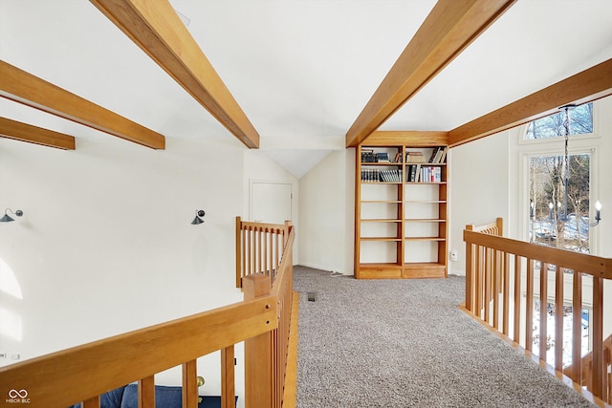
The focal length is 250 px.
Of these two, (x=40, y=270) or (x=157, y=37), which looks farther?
(x=40, y=270)

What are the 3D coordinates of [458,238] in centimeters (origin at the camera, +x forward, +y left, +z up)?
(398, -240, -54)

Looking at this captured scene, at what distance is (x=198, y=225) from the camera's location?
3.92 meters

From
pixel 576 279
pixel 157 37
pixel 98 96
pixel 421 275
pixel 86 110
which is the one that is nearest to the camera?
pixel 157 37

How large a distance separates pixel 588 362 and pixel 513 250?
124cm

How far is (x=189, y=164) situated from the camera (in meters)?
3.90

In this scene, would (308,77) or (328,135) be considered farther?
(328,135)

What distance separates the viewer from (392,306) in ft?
8.80

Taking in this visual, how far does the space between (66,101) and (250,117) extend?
1.81 metres

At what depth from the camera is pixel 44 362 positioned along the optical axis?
545 mm

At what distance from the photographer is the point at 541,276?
179cm

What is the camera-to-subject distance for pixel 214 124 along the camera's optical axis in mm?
3678

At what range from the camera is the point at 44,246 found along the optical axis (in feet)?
12.5

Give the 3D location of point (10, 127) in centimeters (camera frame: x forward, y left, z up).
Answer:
(290, 340, 88)

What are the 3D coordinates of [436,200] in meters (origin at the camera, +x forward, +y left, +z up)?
(3.86, -1.99, 0.06)

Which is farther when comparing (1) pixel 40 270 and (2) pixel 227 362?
(1) pixel 40 270

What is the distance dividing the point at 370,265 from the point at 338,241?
0.60m

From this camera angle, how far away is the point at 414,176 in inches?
145

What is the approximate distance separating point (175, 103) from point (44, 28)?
1219 mm

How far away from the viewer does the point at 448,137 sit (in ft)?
12.0

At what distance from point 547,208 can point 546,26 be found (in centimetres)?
278

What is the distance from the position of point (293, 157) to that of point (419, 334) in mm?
3066

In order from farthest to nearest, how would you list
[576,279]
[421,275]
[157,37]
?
[421,275] → [576,279] → [157,37]
